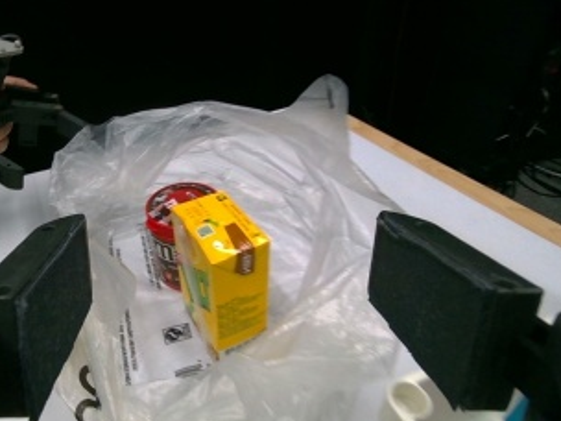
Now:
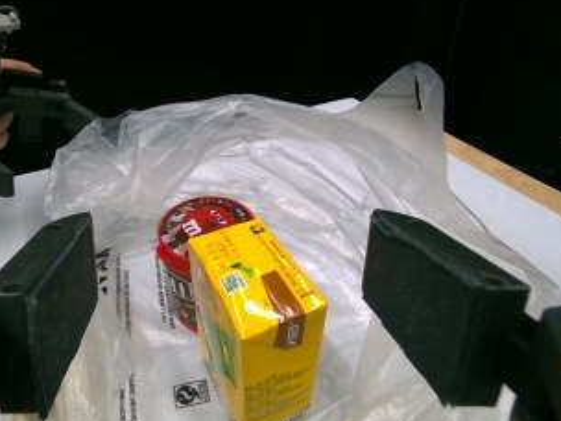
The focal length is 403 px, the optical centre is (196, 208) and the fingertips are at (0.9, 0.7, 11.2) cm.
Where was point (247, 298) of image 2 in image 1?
[215, 239]
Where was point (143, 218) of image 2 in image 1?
[129, 207]
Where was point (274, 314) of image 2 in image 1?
[234, 250]
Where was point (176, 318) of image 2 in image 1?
[161, 281]
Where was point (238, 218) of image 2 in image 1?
[208, 194]
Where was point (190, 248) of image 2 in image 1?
[173, 214]
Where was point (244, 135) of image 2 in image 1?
[208, 133]
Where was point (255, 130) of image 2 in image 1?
[217, 128]
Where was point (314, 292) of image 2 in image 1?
[260, 234]
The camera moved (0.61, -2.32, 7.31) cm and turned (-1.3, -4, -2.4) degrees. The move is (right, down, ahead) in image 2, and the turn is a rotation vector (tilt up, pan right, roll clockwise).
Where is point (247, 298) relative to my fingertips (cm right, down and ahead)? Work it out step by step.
Match in image 1: (215, 239)
Lens distortion: small
With the camera's turn undone = (215, 239) rotated by (1.3, 4, 2.4) degrees = (242, 231)
Parallax in y = 231 - 298 = -67 px
Pixels from centre = 231 - 208 = 23 px
Depth = (focal length · move down - pixels from centre · move ahead) / parallax = (403 · (-2.32) - 23 · 7.31) / (-67) = (-934.96 - 168.13) / (-67) = -1103.09 / (-67) = 16.5 cm
Right of the camera = (x - centre x) · depth / focal length = (247 - 196) · 16.5 / 403 = 2.1 cm
Down from the camera = (y - centre y) · depth / focal length = (298 - 208) · 16.5 / 403 = 3.7 cm
From the fingertips = (right, down, depth) - fingertips = (2.1, 3.7, 16.5) - (0.9, 0.7, 11.2) = (1.2, 3.0, 5.3) cm
Would the fingertips close on that exact spot? no
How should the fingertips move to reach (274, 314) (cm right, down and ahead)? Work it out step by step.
Match in image 1: (234, 250)
Lens distortion: small
With the camera's turn undone = (234, 250) rotated by (1.3, 4, 2.4) degrees = (261, 243)
Parallax in y = 243 - 314 = -71 px
Pixels from centre = 243 - 208 = 35 px
Depth = (focal length · move down - pixels from centre · move ahead) / parallax = (403 · (-2.32) - 35 · 7.31) / (-71) = (-934.96 - 255.85) / (-71) = -1190.81 / (-71) = 16.8 cm
Right of the camera = (x - centre x) · depth / focal length = (274 - 196) · 16.8 / 403 = 3.3 cm
Down from the camera = (y - centre y) · depth / focal length = (314 - 208) · 16.8 / 403 = 4.4 cm
From the fingertips = (right, down, depth) - fingertips = (3.3, 4.4, 16.8) - (0.9, 0.7, 11.2) = (2.4, 3.7, 5.6) cm
Would the fingertips close on that exact spot? no
